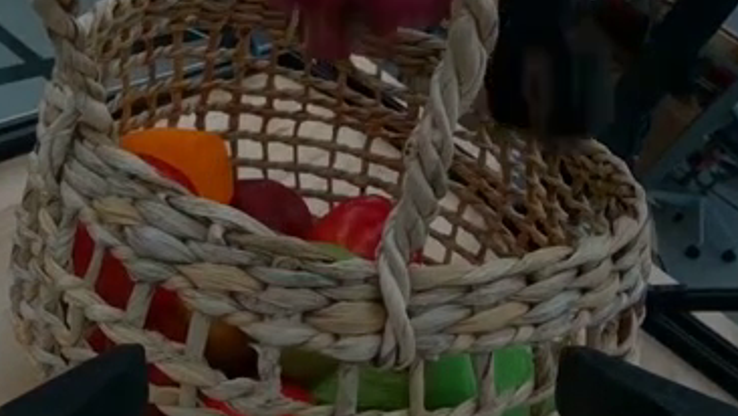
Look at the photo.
So is the spot at pixel column 178, row 194 further from the camera than 0.09 m, would you say? True or false? -> true
Please tell me the depth of the spot at pixel column 99, row 130 as seen from the camera. Use a full sentence. -> The camera is separated from the spot at pixel column 99, row 130 by 0.193 m.
What's the range from the camera to the loop handle seen at column 464, row 79? Use a full sentence. -> The distance between the camera and the loop handle seen at column 464, row 79 comes out to 0.158 m.
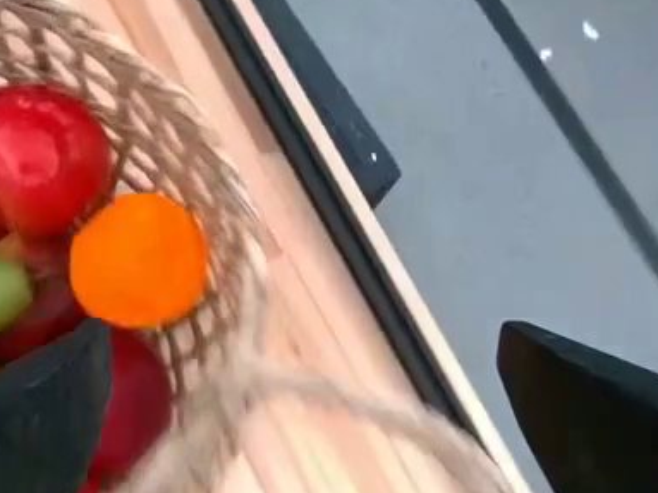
So is the red apple seen at column 30, row 157 further from the camera than 0.6 m, would you say? True or false? -> false
Please tell me the depth of the spot at pixel column 299, row 462 as seen from the camera. Use a full sentence. -> The camera is separated from the spot at pixel column 299, row 462 by 0.398 m.
What's the range from the camera to the spot at pixel column 280, row 279? Use a full sentence. -> The distance between the camera and the spot at pixel column 280, row 279 comes out to 0.428 m.
